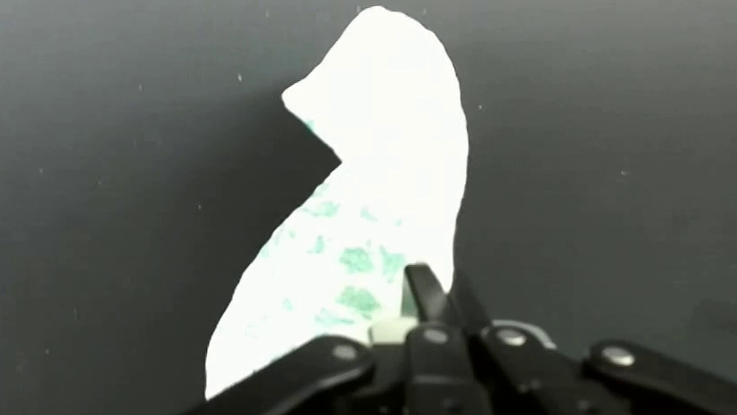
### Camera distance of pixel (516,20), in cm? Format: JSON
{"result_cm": 36.7}

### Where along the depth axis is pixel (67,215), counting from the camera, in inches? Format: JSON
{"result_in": 13.2}

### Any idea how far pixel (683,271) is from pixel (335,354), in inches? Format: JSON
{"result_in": 15.4}

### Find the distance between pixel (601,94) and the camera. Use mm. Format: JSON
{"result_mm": 394}

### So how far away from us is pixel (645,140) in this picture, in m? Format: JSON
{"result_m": 0.410}

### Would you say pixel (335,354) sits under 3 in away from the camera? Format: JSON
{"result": false}

